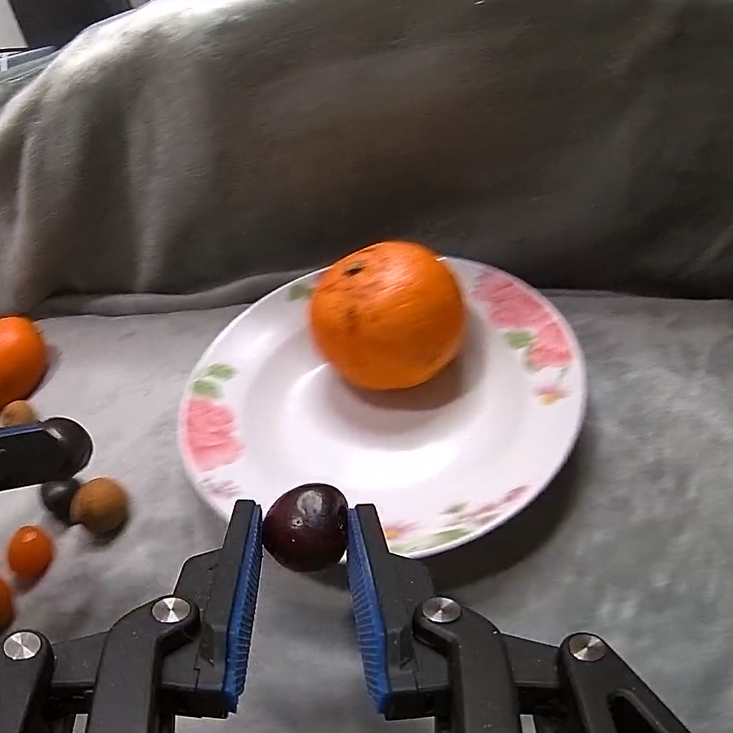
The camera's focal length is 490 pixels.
<question>Which has the narrower real-world width, the small orange fruit seen at <385, 309> or the small brown fruit seen at <99, 507>?</question>
<answer>small brown fruit</answer>
<question>In terms of distance from the camera, is the white floral plate seen at <451, 456> closer or farther than the dark plum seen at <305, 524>?</question>
<answer>farther</answer>
<question>What horizontal direction, left or right, takes the small brown fruit seen at <99, 507> to the white floral plate seen at <451, 456> in this picture?</question>
<answer>right</answer>
<question>The small brown fruit seen at <99, 507> is the target. Does the dark plum need to go farther from the camera or closer to it to reach it? Answer with one word.</question>
<answer>farther</answer>
<question>If the robot picked up the dark plum and set it down at the small orange fruit seen at <385, 309>, would the object move farther from the camera or closer to the camera?</question>
<answer>farther</answer>
